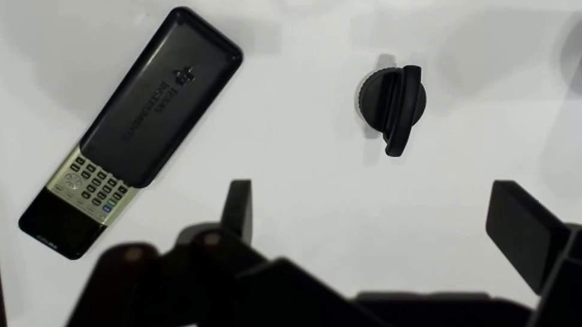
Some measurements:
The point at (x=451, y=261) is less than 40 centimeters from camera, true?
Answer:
No.
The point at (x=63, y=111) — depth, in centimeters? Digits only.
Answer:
46.5
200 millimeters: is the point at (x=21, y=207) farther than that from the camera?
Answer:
Yes.
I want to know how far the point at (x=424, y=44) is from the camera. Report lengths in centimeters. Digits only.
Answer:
45.9
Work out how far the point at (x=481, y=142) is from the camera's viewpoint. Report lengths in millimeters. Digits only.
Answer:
508
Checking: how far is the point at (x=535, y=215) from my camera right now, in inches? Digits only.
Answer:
5.2
